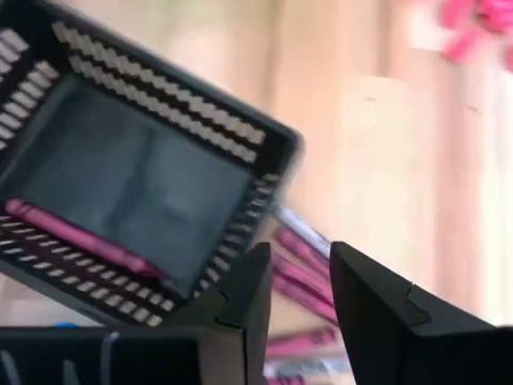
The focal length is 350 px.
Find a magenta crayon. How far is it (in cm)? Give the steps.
Position in the image: (18, 208)
Edge pixels: (8, 203), (162, 277)
Size in pixels = sqrt((162 - 8)^2 + (277 - 203)^2) = 171 px
Physical size: about 9.2 cm
Depth = focal length * physical size / size in pixels = 350 * 9.2 / 171 = 18.8 cm
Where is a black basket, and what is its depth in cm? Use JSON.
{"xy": [61, 107], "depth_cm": 20.1}
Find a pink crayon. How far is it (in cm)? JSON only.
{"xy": [284, 287], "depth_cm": 19.9}
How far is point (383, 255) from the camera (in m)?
0.215
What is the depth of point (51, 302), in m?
0.184
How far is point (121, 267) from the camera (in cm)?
19.0
